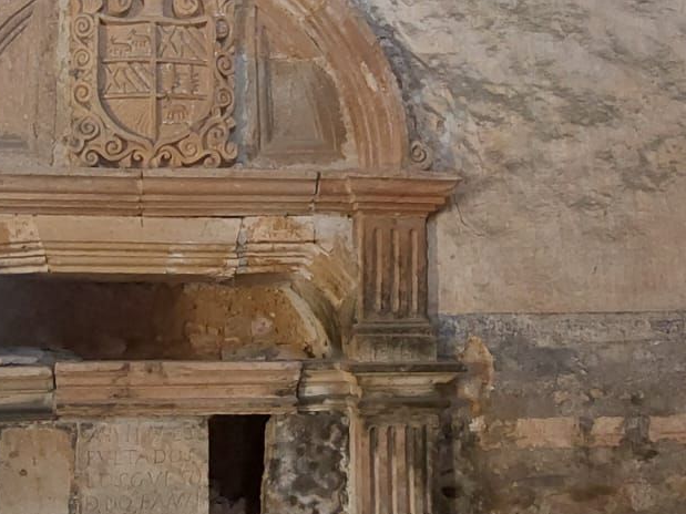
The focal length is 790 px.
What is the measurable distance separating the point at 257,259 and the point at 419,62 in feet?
3.68

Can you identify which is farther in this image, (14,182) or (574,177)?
(574,177)

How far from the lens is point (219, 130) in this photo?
10.4 feet

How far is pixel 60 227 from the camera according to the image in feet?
9.85

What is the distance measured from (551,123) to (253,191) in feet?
4.62

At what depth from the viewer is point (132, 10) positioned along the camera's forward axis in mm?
3184

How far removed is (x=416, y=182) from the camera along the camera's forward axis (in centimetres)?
335

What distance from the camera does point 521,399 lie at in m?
3.59

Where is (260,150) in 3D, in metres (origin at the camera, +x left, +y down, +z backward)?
(0.36, -0.45, -3.31)

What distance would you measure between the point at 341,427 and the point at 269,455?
329 millimetres

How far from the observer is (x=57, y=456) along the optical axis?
304cm

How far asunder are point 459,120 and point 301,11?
830mm

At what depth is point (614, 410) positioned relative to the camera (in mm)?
3739

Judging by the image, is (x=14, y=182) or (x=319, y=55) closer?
(x=14, y=182)

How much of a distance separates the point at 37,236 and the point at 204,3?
3.89 feet

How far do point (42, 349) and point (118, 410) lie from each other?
62 centimetres

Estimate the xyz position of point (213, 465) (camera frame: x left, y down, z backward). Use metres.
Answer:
(0.67, 1.06, -3.94)

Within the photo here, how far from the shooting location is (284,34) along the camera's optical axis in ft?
11.1

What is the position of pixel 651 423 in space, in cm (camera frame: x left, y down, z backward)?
(-134, 75, -380)

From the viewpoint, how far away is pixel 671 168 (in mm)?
3895
